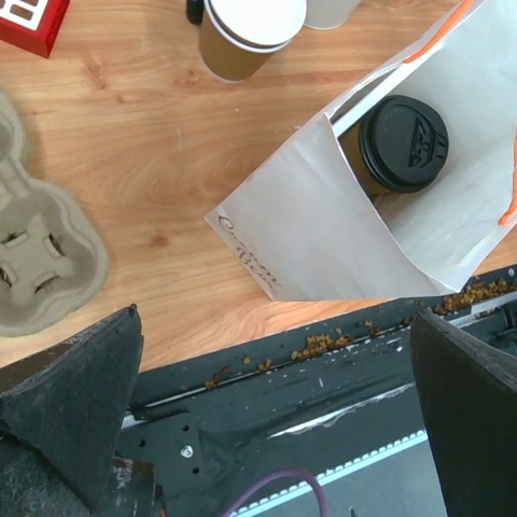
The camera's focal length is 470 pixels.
Relative to the gripper, how far over to the left or right is the bag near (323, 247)? (Unit: cm) Roughly is fine.
Looks like 3 cm right.
From the fingertips, how far forward (along the gripper axis) is the cup near (250, 27)? (Unit: cm) Roughly is fine.
That'd be 32 cm.
gripper to the cup near (250, 27): go left or go right?
Pretty sure it's left.
How far forward is the bag, measured from the fingertips along where the gripper points? (Unit: cm) Roughly is fine.
About 12 cm along the axis.
